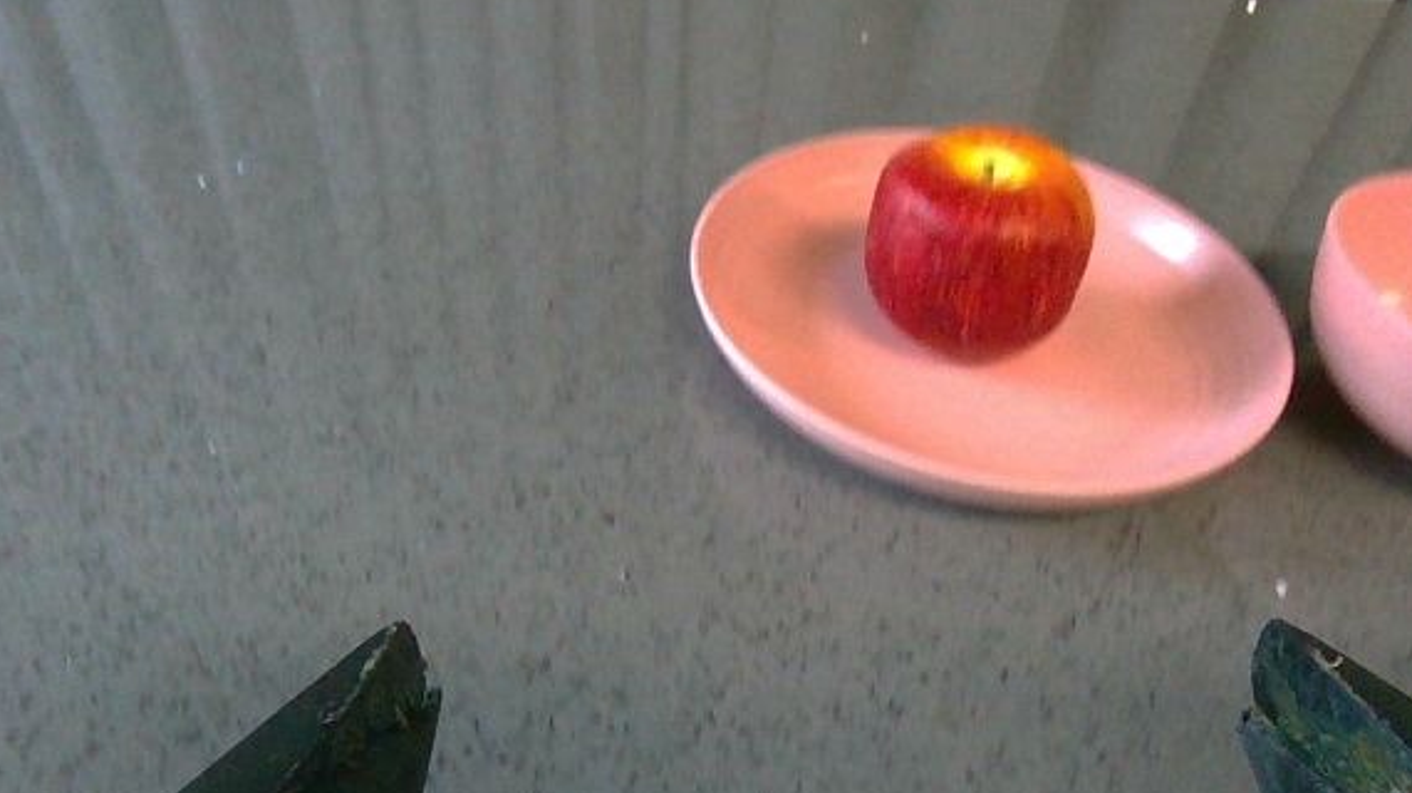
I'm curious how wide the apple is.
Probably around 6.5 centimeters.
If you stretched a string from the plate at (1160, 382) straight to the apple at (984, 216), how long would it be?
They're about 9.1 centimeters apart.
